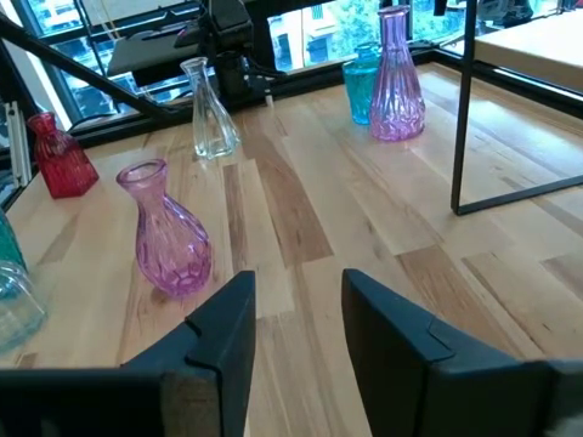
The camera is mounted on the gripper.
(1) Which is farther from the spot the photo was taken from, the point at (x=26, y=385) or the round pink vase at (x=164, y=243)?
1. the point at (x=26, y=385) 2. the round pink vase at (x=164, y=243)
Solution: 2
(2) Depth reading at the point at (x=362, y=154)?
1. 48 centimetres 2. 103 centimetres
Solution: 1
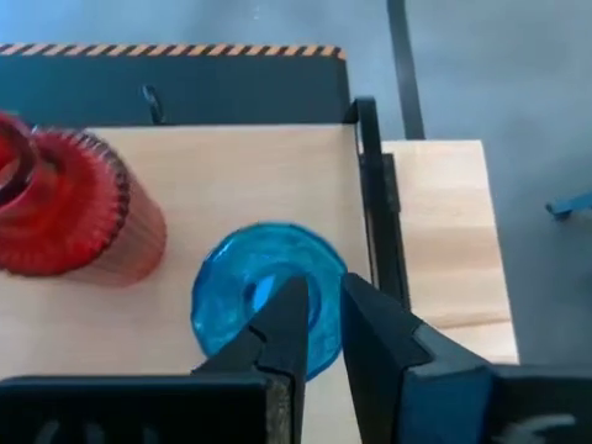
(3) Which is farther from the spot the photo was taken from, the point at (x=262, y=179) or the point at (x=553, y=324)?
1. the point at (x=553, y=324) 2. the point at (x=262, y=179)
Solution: 1
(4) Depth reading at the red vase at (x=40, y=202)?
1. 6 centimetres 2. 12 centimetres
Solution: 2
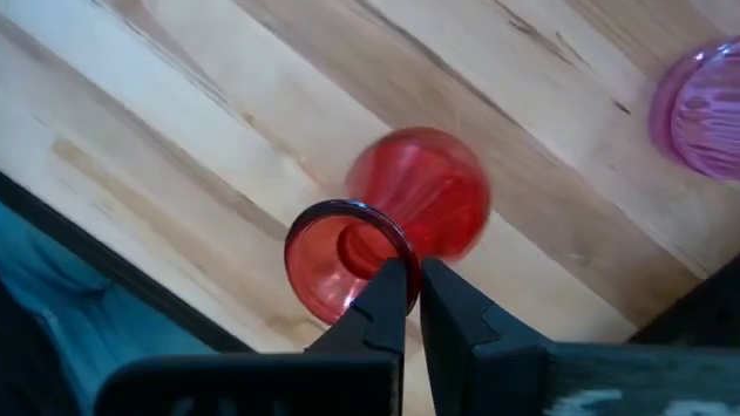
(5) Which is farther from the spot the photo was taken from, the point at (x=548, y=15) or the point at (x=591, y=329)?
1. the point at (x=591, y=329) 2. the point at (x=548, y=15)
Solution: 1
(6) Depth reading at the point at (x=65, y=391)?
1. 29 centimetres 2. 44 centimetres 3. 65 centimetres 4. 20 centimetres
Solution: 2
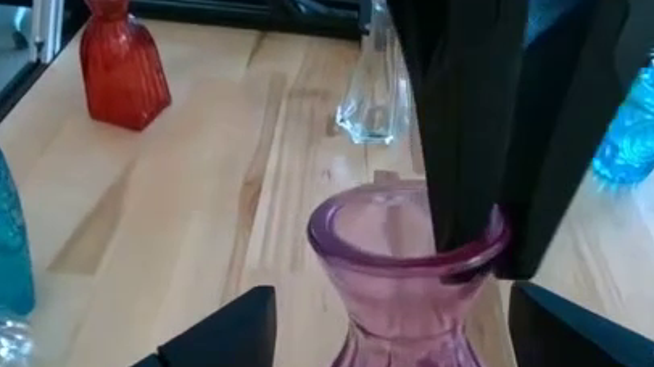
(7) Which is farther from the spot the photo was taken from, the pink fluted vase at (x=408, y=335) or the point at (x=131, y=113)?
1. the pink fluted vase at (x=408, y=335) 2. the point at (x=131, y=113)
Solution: 2
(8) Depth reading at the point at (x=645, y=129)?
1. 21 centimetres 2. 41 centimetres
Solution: 2
